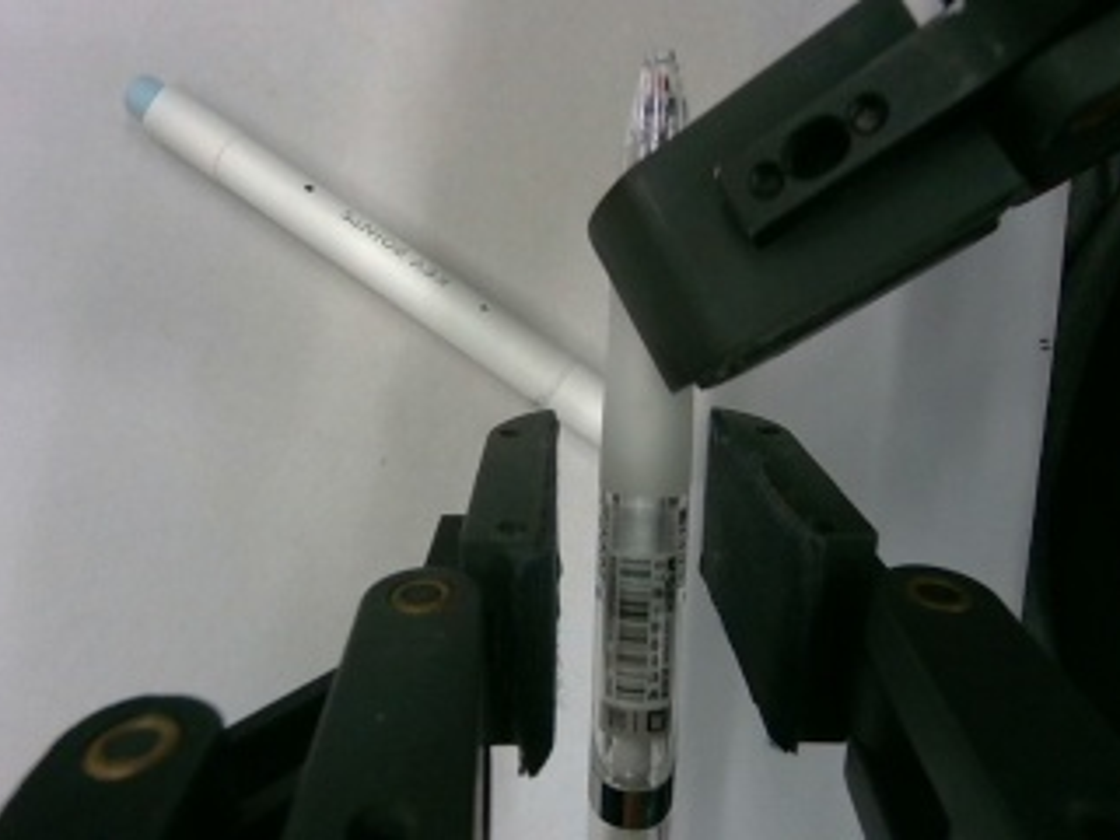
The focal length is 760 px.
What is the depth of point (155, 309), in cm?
17.5
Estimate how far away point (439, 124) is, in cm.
17.7
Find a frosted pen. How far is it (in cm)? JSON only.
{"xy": [187, 127], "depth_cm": 16.7}
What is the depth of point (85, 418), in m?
0.174
